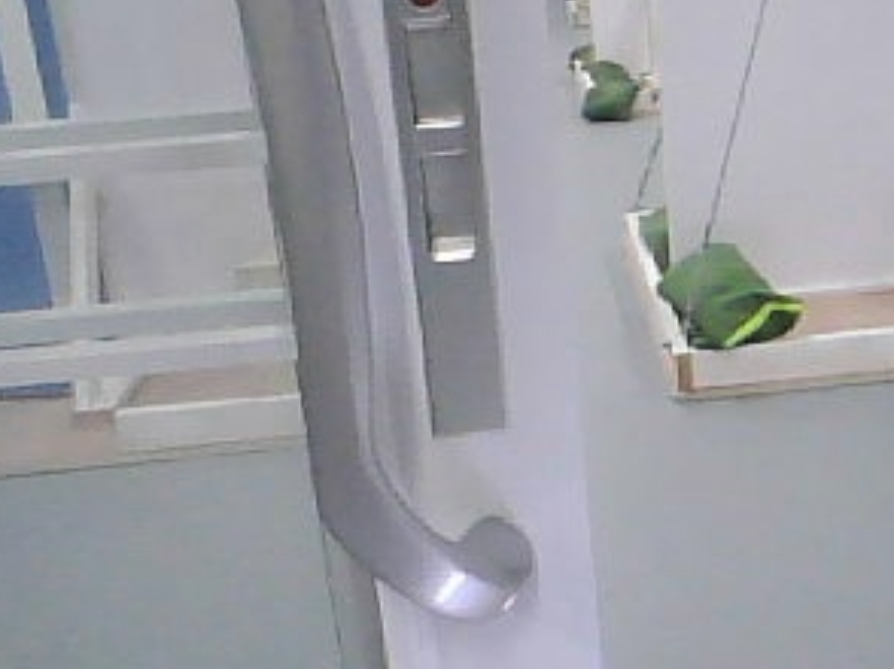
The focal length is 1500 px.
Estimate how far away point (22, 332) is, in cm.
54.8
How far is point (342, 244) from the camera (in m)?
0.457
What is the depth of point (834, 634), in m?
2.052
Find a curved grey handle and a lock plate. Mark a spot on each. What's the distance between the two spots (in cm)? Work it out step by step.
Curved grey handle: at (348, 208), depth ≈ 45.5 cm
Lock plate: at (439, 86), depth ≈ 48.6 cm
Gap in the image plane ≈ 5.0 cm
Depth gap = 48.6 − 45.5 = 3.1 cm
Distance = √(gap in the image plane² + depth gap²) = √(5.0² + 3.1²) = 5.9 cm
